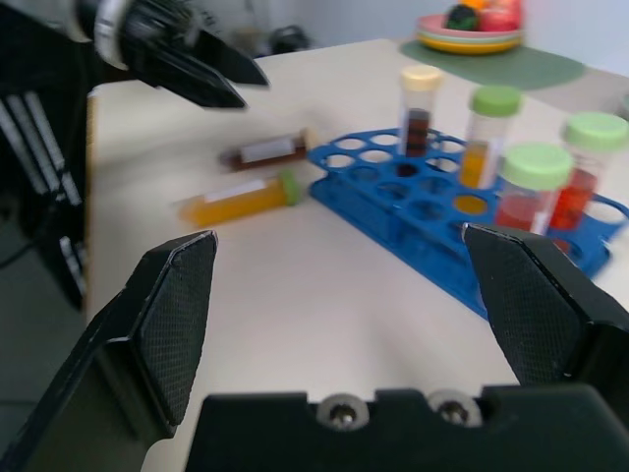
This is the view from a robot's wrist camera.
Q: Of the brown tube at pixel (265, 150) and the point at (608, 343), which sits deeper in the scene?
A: brown tube at pixel (265, 150)
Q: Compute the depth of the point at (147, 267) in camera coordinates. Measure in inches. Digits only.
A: 2.9
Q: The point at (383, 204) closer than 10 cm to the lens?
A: no
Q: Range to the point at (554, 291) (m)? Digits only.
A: 0.068
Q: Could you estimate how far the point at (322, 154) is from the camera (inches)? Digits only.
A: 15.4
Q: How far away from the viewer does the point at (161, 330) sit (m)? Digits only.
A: 0.068
